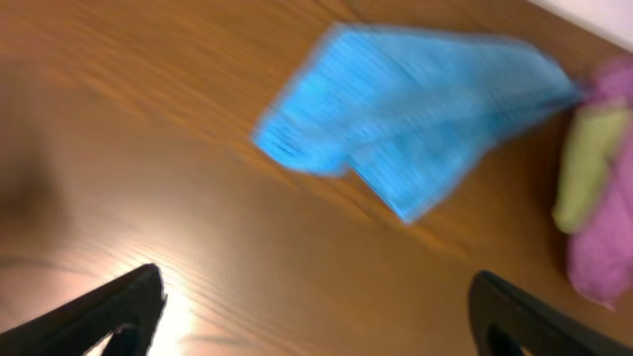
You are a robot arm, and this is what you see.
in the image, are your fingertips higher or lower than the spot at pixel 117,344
Higher.

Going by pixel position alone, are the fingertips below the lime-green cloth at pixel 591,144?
Yes.

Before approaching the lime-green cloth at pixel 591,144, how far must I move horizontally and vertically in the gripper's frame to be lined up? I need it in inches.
Right: 12.2 in; down: 1.8 in.

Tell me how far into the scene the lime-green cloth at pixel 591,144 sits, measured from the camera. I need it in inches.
14.0 in.

